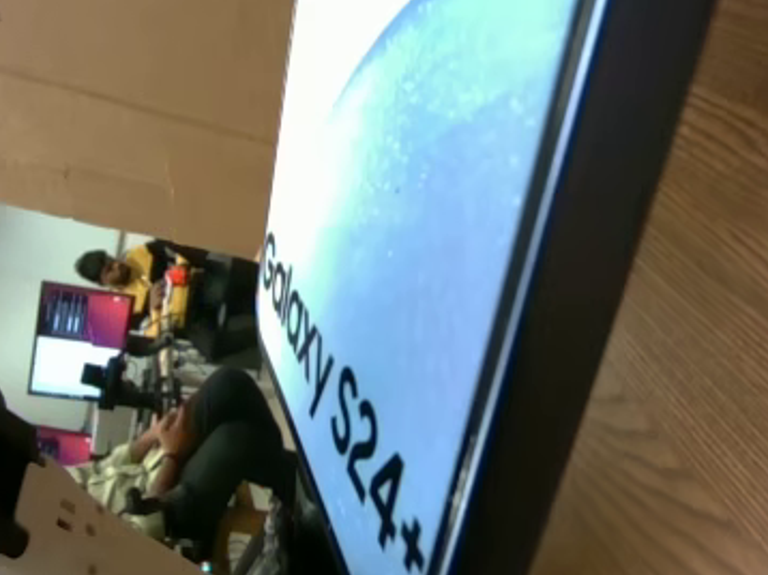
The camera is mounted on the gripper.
(1) How far is the phone seen at (427, 404) laterally from where the fingertips are?
Solution: Right: 7 mm
(2) up or down in the picture so the gripper points at the phone seen at (427, 404)
(A) up
(B) down
Solution: A
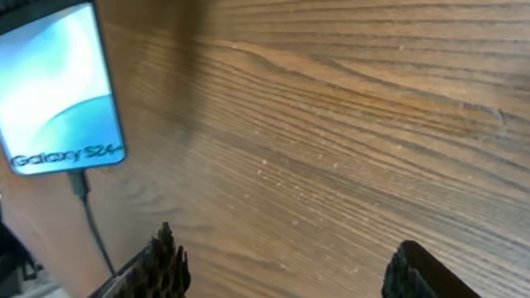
(3) How far is the phone seen at (38, 68) laterally from where the fingertips are?
(A) right: 157 mm
(B) left: 157 mm
Solution: B
